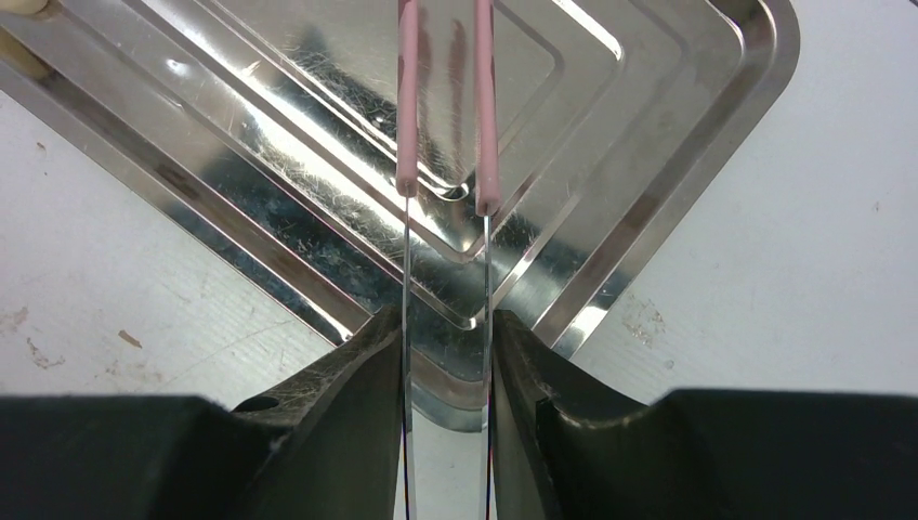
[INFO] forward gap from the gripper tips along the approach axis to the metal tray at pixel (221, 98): 11.6 cm.
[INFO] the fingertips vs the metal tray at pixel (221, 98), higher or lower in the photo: Lower.
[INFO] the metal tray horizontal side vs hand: Left.
